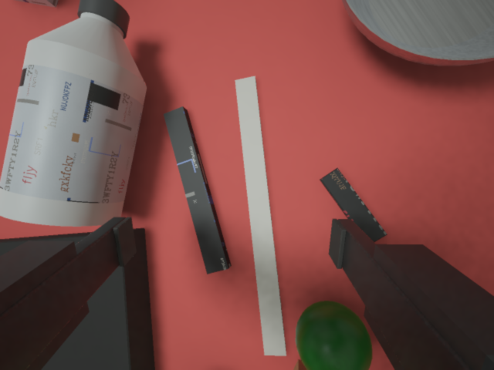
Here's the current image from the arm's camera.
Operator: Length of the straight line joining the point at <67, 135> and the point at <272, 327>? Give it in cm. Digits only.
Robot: 18.0
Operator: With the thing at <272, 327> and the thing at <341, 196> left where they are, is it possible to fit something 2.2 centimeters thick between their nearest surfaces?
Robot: yes
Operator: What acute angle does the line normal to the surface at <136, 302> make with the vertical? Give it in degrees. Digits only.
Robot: 90
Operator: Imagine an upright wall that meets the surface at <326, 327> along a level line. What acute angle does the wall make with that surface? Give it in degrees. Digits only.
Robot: 41
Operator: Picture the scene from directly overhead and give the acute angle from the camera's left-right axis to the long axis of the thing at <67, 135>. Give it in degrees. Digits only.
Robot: 78
